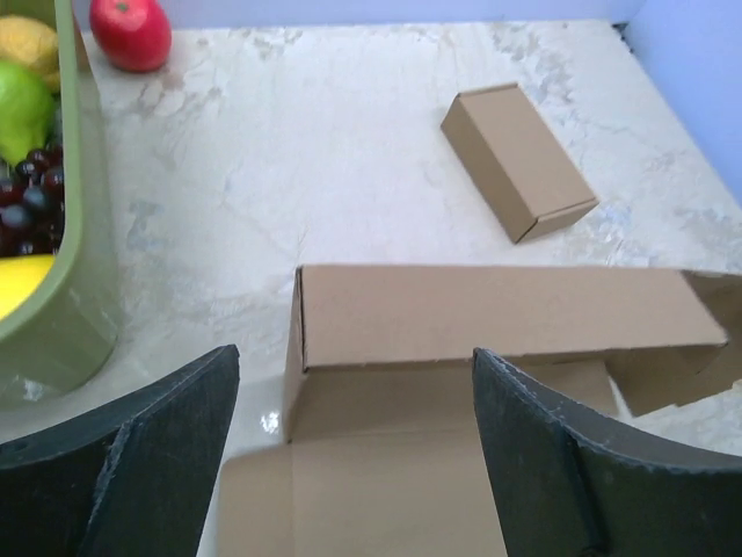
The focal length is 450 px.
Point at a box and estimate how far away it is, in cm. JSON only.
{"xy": [537, 192], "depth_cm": 48.3}
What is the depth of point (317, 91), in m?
0.542
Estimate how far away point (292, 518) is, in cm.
34.8
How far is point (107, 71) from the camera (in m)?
0.487
